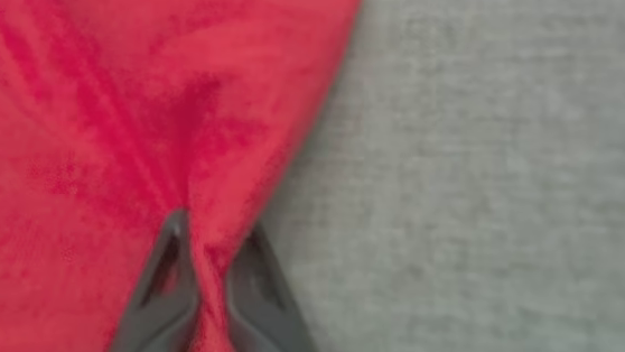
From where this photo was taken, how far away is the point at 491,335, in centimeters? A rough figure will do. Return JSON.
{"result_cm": 8}
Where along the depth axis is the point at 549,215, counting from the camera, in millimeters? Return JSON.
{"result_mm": 87}
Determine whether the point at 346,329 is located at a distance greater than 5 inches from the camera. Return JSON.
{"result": false}
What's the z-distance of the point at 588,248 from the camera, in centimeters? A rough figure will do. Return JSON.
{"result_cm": 8}
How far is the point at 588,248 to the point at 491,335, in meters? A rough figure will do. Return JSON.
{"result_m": 0.02}
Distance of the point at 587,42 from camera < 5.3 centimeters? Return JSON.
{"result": false}
